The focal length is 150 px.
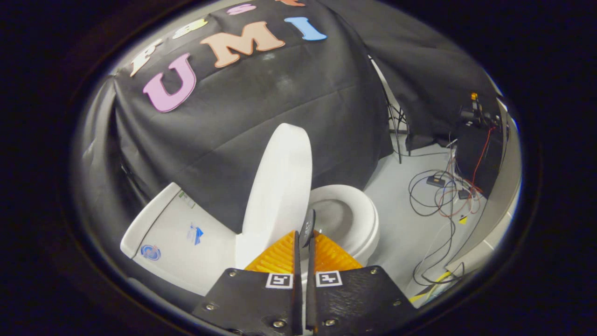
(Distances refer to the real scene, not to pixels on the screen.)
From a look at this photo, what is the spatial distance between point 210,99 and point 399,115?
1333 mm

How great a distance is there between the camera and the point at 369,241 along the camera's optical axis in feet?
0.98

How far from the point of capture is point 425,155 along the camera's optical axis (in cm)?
91.5

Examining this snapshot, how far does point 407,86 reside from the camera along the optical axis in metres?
0.72

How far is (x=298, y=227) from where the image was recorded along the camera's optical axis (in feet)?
0.46

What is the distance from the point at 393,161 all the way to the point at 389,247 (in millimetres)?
823

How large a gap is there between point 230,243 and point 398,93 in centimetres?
139.2

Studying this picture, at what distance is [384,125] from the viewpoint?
35.70 inches

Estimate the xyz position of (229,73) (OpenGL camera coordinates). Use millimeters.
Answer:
(-339, 543, -502)

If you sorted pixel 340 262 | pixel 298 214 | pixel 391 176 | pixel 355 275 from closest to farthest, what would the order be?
pixel 355 275 < pixel 340 262 < pixel 298 214 < pixel 391 176

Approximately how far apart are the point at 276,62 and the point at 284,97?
228 millimetres

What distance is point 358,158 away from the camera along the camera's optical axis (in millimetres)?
861

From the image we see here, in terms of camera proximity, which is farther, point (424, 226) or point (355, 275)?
point (424, 226)

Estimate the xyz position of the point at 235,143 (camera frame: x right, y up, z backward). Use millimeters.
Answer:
(-307, 163, -651)

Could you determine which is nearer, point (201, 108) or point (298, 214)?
point (298, 214)

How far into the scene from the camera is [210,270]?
0.26 meters

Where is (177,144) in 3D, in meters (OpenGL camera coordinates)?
(-0.620, 0.166, -0.557)

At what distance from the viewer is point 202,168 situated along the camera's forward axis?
2.112 ft

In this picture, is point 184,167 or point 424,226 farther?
point 184,167

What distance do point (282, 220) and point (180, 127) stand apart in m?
0.76

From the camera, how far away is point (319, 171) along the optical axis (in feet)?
2.69

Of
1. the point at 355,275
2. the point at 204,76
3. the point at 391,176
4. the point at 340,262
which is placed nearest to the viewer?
the point at 355,275

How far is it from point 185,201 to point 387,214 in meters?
0.89
